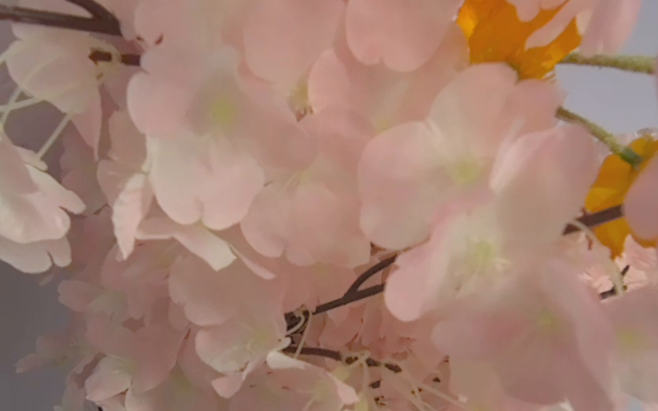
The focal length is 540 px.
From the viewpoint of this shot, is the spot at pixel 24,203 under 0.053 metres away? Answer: No
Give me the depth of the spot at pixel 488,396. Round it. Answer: Close to 13 centimetres.
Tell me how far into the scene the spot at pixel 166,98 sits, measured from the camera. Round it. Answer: Around 11 centimetres.
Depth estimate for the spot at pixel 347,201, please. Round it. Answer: Close to 13 centimetres.
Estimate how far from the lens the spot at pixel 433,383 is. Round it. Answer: 16 centimetres or so.
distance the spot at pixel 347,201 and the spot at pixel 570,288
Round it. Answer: About 5 centimetres.
